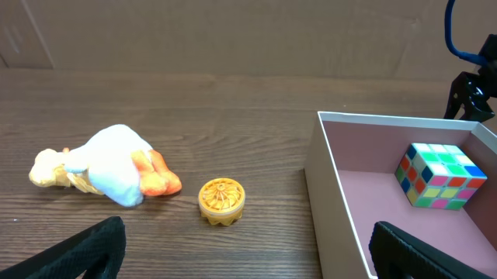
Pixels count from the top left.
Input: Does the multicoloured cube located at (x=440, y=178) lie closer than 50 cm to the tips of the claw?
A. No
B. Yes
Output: B.
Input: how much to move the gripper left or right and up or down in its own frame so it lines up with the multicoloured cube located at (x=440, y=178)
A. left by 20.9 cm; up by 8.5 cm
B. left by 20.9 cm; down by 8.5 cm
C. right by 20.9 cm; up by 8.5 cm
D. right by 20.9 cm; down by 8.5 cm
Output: D.
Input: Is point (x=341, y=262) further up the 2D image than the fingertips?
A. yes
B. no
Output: B.
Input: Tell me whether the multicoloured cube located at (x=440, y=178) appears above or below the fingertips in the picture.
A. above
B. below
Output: A.
